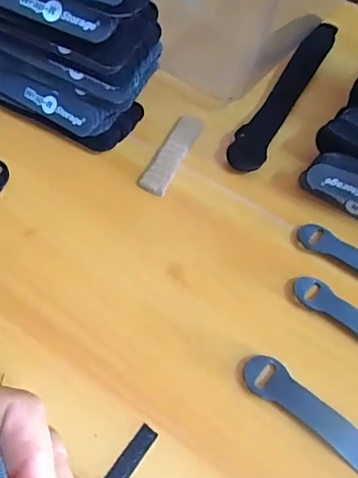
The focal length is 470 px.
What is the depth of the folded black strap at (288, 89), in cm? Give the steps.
Edges: (322, 23), (236, 171)
Real size ≈ 15.0 cm
Size in the image = sqrt((322 - 236)^2 + (171 - 23)^2) = 171 px
Distance = focal length * real size / size in the image = 470 * 15.0 / 171 = 41.2 cm
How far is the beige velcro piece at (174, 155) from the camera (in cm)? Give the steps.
Edges: (193, 116), (147, 191)
Real size ≈ 7.0 cm
Size in the image = sqrt((193 - 147)^2 + (191 - 116)^2) = 88 px
Distance = focal length * real size / size in the image = 470 * 7.0 / 88 = 37.4 cm
